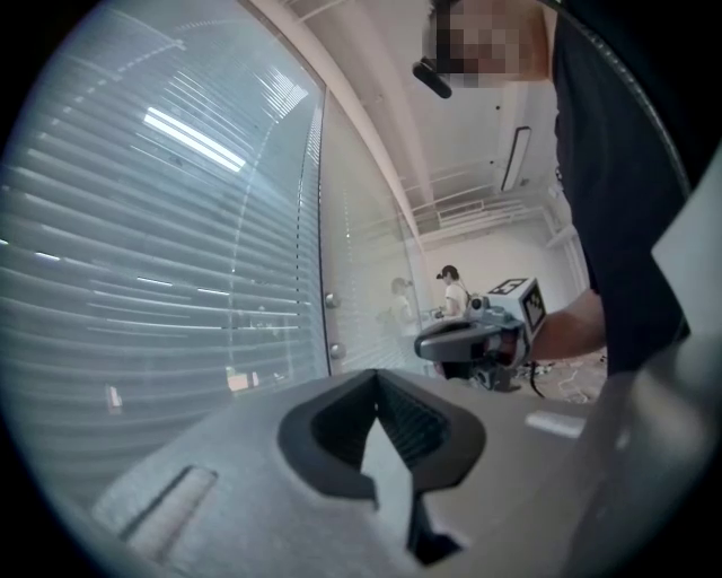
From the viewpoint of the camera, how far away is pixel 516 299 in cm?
16.4

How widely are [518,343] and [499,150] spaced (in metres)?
3.30

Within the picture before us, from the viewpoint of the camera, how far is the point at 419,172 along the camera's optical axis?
2.39 m

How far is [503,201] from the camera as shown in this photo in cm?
251.1

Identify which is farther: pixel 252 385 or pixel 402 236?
pixel 402 236

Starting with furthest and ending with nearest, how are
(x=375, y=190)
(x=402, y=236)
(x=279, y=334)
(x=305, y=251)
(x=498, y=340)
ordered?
(x=402, y=236) > (x=375, y=190) > (x=305, y=251) > (x=279, y=334) > (x=498, y=340)

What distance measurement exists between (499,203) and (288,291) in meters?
3.78

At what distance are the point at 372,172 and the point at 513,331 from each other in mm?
1176

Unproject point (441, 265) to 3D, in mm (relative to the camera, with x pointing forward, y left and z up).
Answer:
(3259, -1545, 389)

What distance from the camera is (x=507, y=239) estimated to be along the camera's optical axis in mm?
2750

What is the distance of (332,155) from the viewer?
1.691ft

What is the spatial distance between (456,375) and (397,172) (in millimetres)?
2966

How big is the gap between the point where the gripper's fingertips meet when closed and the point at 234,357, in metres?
0.19

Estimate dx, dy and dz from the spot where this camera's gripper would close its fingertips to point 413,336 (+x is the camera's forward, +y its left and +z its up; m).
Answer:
(0.846, -0.276, -0.252)

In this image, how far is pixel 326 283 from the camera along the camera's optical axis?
355 mm

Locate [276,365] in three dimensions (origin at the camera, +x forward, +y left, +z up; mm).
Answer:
(226, 133, -121)

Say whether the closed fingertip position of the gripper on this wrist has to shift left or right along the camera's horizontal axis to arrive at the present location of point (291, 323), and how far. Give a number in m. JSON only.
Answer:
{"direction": "left", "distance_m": 0.131}

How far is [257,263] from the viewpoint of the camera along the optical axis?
23.6cm

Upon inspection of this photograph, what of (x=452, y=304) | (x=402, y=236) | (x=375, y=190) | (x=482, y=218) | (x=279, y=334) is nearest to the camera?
(x=279, y=334)

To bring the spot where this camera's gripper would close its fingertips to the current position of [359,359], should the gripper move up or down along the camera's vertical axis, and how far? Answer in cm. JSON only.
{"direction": "down", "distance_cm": 13.1}

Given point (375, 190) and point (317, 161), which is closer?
point (317, 161)

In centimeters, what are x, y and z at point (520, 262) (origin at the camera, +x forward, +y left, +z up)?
(255.6, -294.9, 42.9)

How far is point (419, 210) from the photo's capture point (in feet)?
10.53

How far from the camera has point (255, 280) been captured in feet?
0.75

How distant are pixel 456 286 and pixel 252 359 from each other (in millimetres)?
1893

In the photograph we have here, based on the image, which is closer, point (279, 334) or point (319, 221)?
point (279, 334)

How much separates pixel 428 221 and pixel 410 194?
75.0cm
